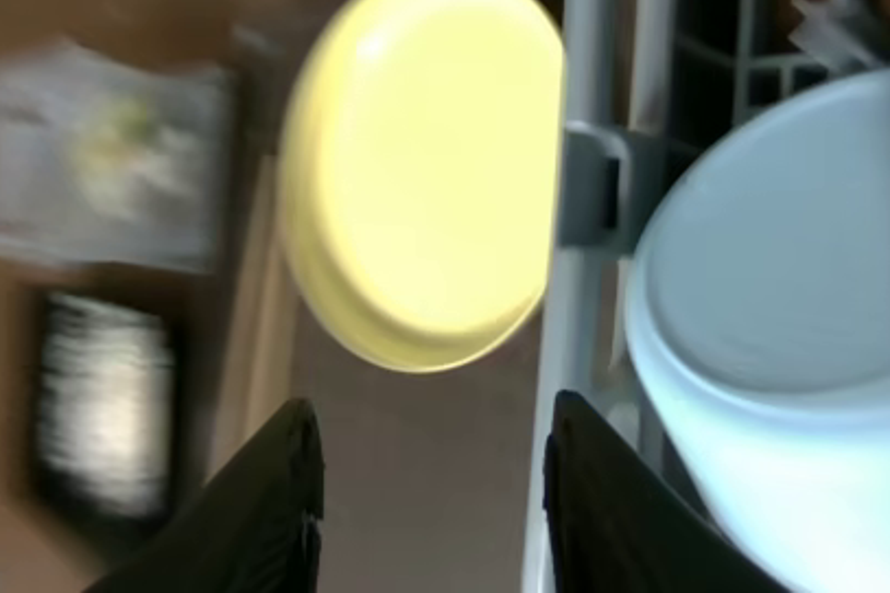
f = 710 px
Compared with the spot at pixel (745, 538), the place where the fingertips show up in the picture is higher.
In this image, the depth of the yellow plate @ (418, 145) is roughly 13.7 inches.
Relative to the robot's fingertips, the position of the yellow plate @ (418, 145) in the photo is higher.
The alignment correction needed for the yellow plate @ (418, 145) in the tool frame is 0.1 inches to the left and 2.0 inches down.
